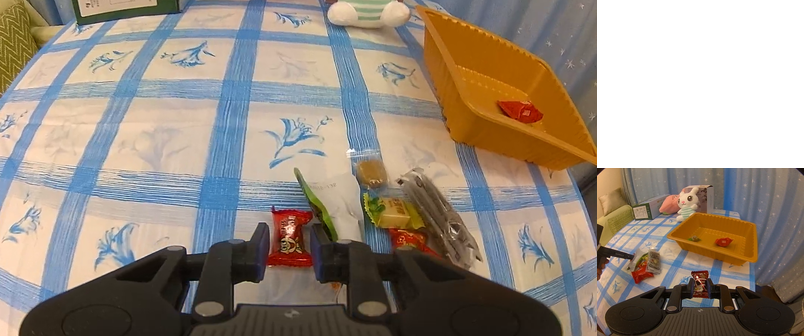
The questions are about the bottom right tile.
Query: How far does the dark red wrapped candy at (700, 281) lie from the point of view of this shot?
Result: ~13.9 centimetres
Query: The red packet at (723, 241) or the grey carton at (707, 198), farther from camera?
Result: the grey carton
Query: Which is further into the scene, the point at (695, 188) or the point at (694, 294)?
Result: the point at (695, 188)
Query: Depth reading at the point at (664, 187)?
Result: ~71.9 centimetres
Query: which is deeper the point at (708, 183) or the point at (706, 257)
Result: the point at (708, 183)
